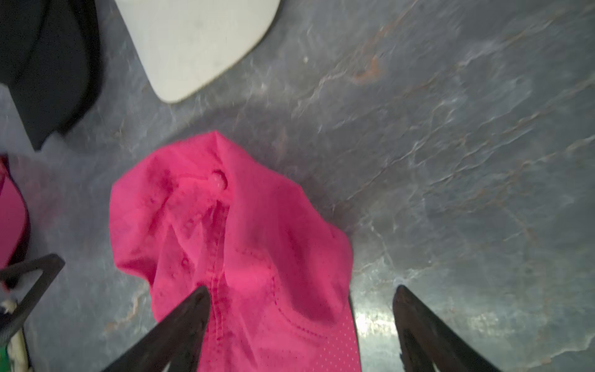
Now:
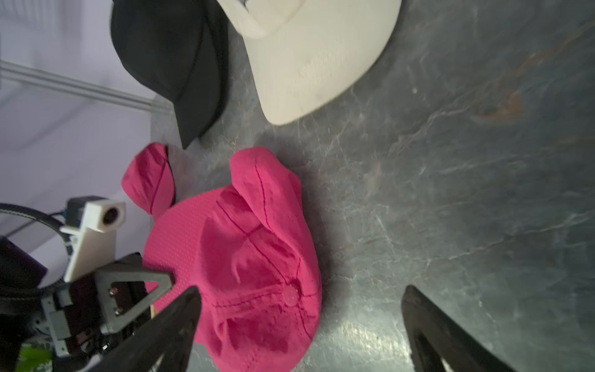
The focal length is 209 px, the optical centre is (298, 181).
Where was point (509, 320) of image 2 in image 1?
[391, 233]
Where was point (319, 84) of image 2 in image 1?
[216, 53]
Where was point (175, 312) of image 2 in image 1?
on the gripper
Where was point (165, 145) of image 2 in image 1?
[3, 155]
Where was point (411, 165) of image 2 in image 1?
[310, 125]
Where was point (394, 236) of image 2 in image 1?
[304, 193]
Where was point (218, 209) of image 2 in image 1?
moved
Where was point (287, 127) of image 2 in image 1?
[186, 106]
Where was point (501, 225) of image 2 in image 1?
[378, 161]
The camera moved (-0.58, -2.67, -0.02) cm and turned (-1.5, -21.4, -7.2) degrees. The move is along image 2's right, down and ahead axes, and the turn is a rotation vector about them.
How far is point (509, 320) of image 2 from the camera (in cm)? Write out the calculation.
In image 1: (391, 233)
Lens distortion: small, but non-square pixels can throw off triangulation
Depth ≈ 10.4 cm
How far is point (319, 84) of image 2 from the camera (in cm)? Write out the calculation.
In image 1: (216, 53)
Lens distortion: small, but non-square pixels can throw off triangulation
Depth ≈ 16.7 cm
